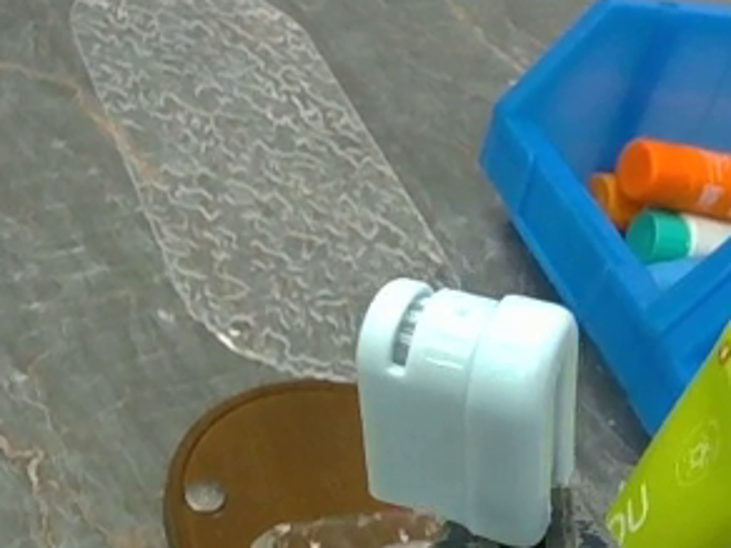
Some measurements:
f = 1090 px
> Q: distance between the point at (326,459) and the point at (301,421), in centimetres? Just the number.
1.7
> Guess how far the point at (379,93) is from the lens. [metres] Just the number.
0.579
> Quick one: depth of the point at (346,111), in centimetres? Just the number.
55.4
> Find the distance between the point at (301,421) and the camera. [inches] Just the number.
14.0
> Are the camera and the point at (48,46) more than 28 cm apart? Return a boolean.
True
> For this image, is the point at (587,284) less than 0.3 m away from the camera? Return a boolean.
False
